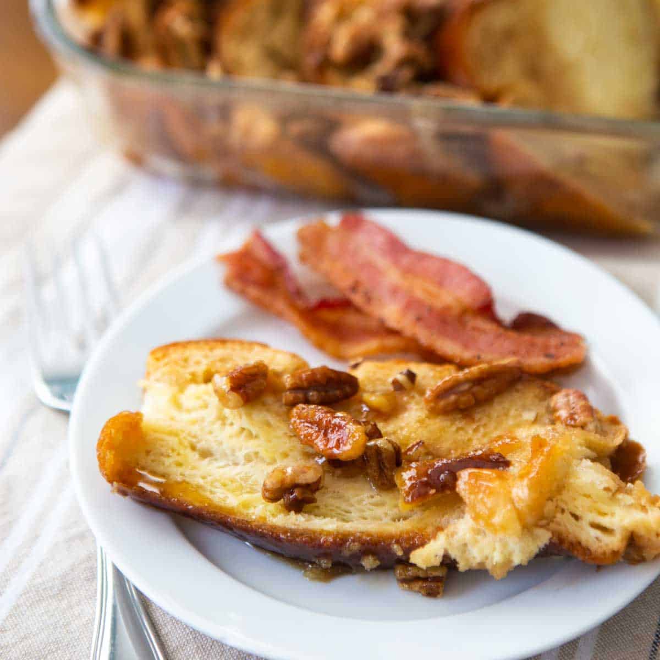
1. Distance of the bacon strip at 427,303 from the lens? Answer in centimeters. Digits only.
41.1
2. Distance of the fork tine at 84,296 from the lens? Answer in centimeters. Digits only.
45.5
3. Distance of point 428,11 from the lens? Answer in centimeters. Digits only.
46.8
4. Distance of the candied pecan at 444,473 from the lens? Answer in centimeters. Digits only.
32.8
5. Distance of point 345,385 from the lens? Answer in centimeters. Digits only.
36.0
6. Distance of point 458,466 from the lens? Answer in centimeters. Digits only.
32.9
